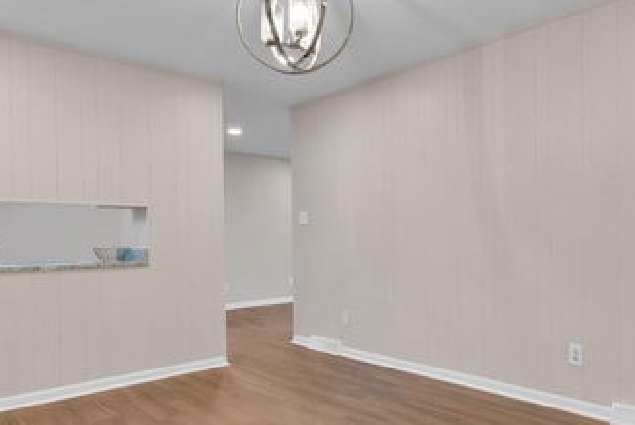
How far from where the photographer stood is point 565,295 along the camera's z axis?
3.13m

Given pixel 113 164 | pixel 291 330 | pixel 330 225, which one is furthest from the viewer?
pixel 291 330

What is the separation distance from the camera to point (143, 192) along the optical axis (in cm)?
434

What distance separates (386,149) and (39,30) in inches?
104

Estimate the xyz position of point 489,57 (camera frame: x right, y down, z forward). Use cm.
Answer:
(127, -112, 365)

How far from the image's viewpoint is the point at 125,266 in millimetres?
4233

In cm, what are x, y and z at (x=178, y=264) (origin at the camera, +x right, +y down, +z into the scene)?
(-114, 45, 448)

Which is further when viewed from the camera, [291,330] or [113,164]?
[291,330]

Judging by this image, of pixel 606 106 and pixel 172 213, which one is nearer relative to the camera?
pixel 606 106

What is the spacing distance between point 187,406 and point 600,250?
9.41 ft

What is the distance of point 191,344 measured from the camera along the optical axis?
4.48 meters

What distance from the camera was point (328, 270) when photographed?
5056 millimetres

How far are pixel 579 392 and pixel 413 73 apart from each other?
2.73 m

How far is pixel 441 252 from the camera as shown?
3984 mm

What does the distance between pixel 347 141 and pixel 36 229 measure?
2.59 meters

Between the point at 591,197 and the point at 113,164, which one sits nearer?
the point at 591,197

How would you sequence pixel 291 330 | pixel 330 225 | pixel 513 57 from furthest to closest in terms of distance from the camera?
pixel 291 330, pixel 330 225, pixel 513 57

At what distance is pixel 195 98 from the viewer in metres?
4.63

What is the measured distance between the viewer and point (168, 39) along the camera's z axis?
12.6ft

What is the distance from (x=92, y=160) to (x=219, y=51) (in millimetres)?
1260

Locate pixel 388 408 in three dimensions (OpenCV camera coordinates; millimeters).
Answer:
(483, 1296, 3291)

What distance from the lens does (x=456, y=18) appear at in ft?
10.9

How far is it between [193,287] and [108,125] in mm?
1460
